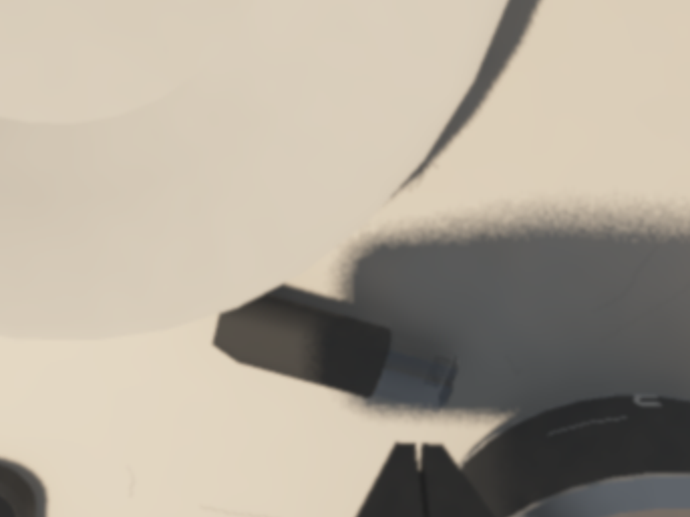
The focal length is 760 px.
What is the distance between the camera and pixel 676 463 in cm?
13.7

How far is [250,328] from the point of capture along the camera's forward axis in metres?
0.150

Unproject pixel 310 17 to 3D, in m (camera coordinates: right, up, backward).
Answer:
(-0.006, 0.039, -0.128)

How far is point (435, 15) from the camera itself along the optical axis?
0.117m

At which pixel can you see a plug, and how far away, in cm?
[334, 353], 15.1 cm

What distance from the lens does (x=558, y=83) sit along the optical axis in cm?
13.8

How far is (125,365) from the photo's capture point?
168 millimetres

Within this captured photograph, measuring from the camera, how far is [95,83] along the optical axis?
0.456 feet

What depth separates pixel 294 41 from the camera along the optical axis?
0.426 ft

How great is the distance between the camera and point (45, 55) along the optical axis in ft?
0.452
